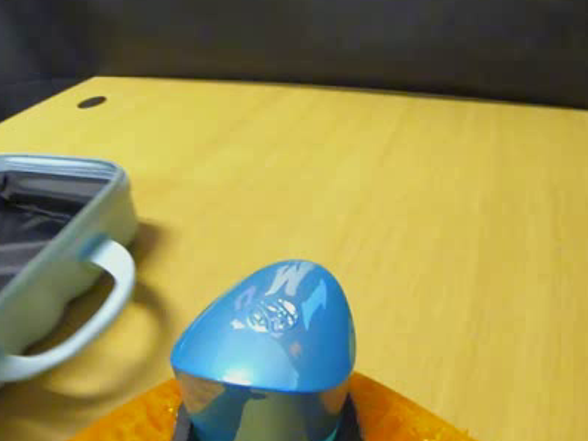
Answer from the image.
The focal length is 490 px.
<question>what is distance of point (123, 213) to the camera
In inches, please. Roughly is fine. Tell me briefly.</question>
<answer>Somewhere near 16 inches.</answer>
<question>If I'm looking through this camera, how far away is point (139, 425)? In inches, please. Roughly is fine. Tell me briefly.</question>
<answer>4 inches or so.</answer>
<question>Say the depth of point (511, 130). In inches, please. Roughly is fine. Tell me briefly.</question>
<answer>The depth is 22 inches.</answer>
<question>Is point (304, 394) at a shallower depth than point (176, 33)?</question>
<answer>Yes.</answer>
<question>What's the z-distance of point (322, 49) from the camera? In inches, please. Roughly is fine. Tell me briefly.</question>
<answer>About 27 inches from the camera.</answer>
<question>Tell me the distance between the camera and point (222, 71). In inches, please. Roughly is fine. Tell me briefly.</question>
<answer>It's 30 inches away.</answer>
